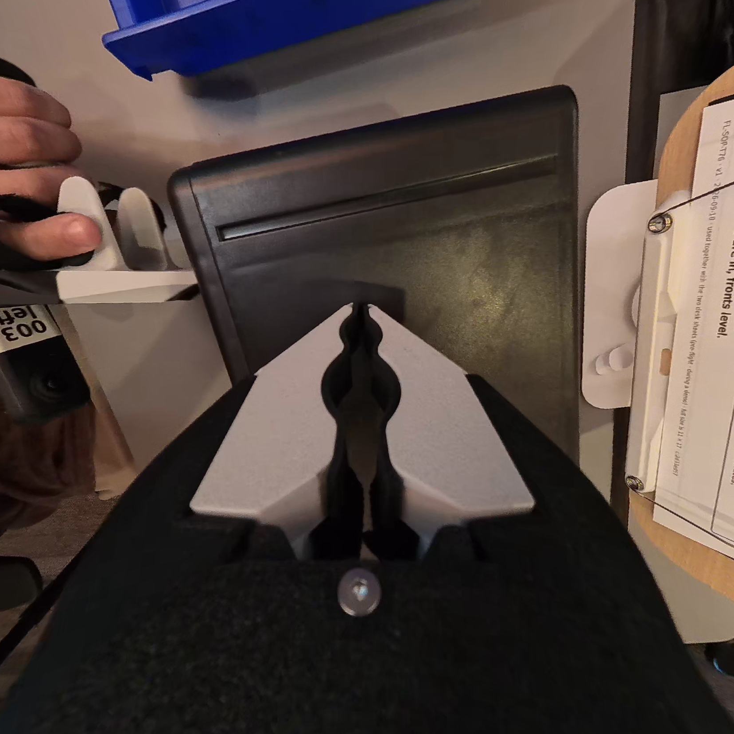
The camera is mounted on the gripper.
Operator: Can you tell how far the point at [285, 155] is from the camera? Answer in a sentence.
Robot: The depth is 131 mm.
Operator: Find the depth of the point at [636, 162]. Answer in a sentence.
Robot: The camera is 307 mm from the point at [636, 162].
Operator: depth from camera for the point at [316, 400]
Tell me briefly.
Robot: Estimated at 88 mm.
Operator: Tell me the distance between the point at [636, 162] and the point at [141, 308]. Answer in a sentence.
Robot: I'd say 502 mm.
Operator: Is the point at [141, 308] set back farther from the camera than the point at [292, 13]?
Robot: Yes
Operator: Estimate depth: the point at [105, 220]. Tell me briefly.
Robot: Roughly 166 mm from the viewpoint.
Operator: What is the distance between the camera and the point at [518, 142]? Tell me briefly.
Robot: About 128 mm.
